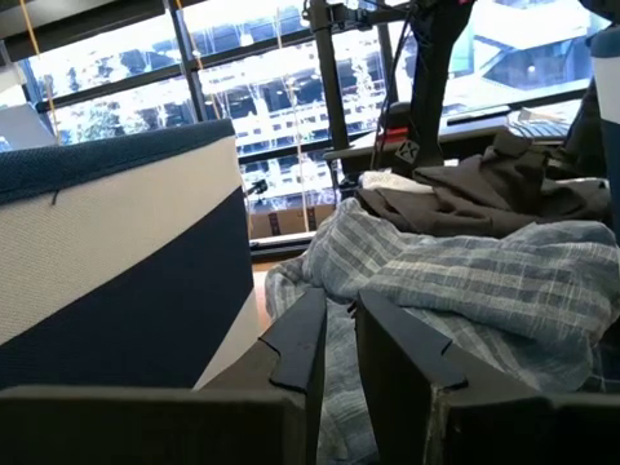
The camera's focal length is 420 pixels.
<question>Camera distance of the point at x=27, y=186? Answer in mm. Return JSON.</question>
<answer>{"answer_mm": 83}</answer>
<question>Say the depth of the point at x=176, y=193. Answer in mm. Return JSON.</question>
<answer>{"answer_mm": 147}</answer>
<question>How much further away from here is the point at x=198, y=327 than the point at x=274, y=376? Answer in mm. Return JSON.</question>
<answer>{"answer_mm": 109}</answer>
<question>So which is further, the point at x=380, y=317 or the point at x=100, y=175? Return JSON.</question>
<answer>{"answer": "point at x=100, y=175"}</answer>
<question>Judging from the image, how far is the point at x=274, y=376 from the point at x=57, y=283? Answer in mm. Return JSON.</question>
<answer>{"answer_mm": 62}</answer>
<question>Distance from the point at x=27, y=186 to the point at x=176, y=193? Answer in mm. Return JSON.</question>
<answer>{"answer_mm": 65}</answer>
